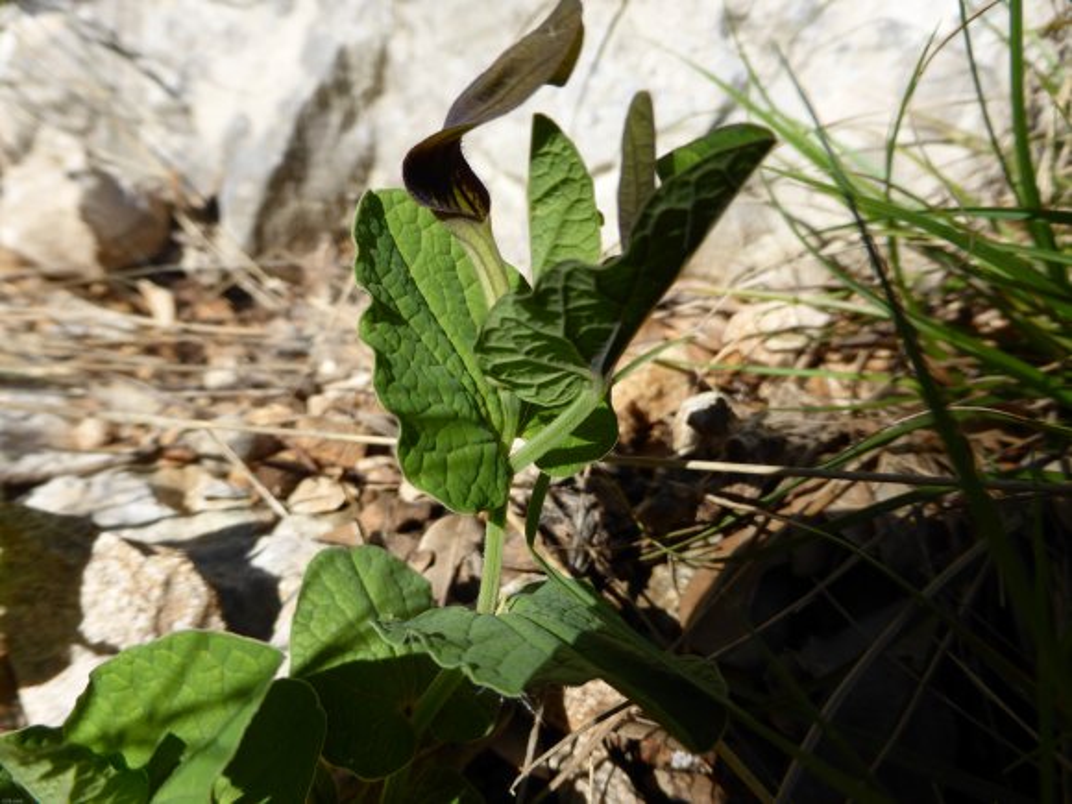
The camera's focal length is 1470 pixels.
Give me the range from the camera to the plant stem at [492, 560]. (Unit: centimetres) Answer in JSON.
=> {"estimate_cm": 18.9}
the stone at [773, 331] or the green leaf at [572, 655] nearer to camera
Answer in JSON.
=> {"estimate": "green leaf"}
Distance of the point at [150, 111] from the lens? (Unit: centimetres) Answer in JSON.
=> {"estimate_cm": 39.7}
What depth would a depth sensor at the camera report for the point at [368, 41]? (Unit: centimetres) Answer in JSON.
=> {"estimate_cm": 37.7}
Seen from the camera, which is farther off, the point at [17, 472] or the point at [433, 71]? Answer in JSON.
=> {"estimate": "point at [433, 71]"}
What is the true 3D distance from the green leaf at [572, 655] to the stone at [773, 331]? (Unit: centimetres) Answer in JSON.
=> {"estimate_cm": 15.0}
